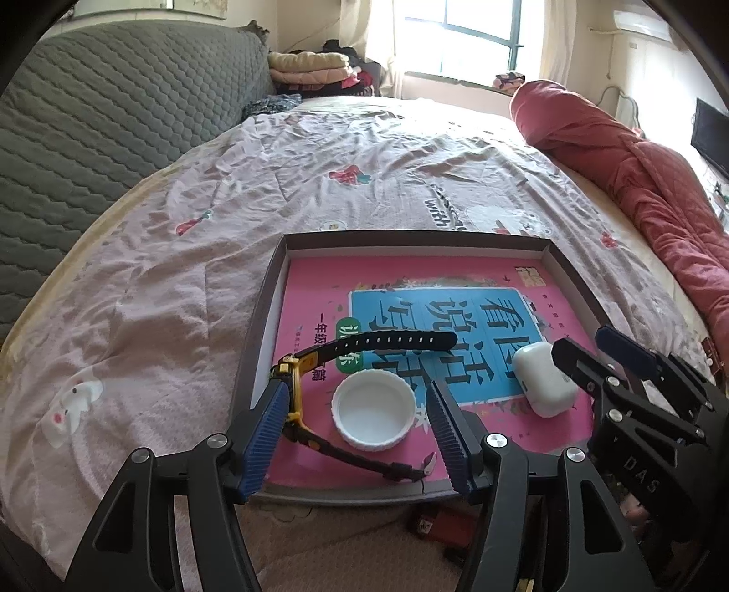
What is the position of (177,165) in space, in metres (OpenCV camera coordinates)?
(-0.442, -0.355, 0.508)

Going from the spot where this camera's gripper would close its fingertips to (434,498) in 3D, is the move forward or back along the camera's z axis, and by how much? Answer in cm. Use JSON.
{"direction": "back", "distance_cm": 2.0}

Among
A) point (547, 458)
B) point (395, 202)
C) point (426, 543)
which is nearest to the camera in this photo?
point (547, 458)

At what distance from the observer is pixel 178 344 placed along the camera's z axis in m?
0.203

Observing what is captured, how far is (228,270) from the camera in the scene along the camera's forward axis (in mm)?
263

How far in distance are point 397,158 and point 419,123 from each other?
0.401 m

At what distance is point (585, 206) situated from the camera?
0.427 meters

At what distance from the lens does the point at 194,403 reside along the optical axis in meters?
0.169

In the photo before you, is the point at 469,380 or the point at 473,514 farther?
the point at 469,380

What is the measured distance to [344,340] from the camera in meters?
0.184

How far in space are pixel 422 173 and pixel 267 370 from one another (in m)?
0.420

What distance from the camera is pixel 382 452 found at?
15.4 centimetres

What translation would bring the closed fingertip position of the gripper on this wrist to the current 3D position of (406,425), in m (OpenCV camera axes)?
(0.027, 0.030, 0.019)

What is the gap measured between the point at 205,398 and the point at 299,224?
227mm

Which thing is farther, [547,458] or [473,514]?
[473,514]

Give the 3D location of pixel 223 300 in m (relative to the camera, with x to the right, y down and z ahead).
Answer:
(-0.125, -0.011, 0.236)

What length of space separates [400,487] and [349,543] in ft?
0.150

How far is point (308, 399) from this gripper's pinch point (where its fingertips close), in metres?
0.062

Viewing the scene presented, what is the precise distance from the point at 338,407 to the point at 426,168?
0.455m

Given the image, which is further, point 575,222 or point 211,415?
point 575,222

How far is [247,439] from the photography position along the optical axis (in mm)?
77

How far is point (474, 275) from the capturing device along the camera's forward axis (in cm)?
26.3

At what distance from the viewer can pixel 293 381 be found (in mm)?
146

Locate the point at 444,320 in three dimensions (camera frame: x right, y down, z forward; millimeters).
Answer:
(69, 7, 222)

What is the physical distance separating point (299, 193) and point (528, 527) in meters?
0.454

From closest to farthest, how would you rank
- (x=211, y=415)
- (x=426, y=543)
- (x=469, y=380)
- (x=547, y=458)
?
(x=547, y=458)
(x=426, y=543)
(x=211, y=415)
(x=469, y=380)

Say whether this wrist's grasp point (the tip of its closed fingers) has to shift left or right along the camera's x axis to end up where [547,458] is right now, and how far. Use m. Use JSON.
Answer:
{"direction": "right", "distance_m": 0.057}
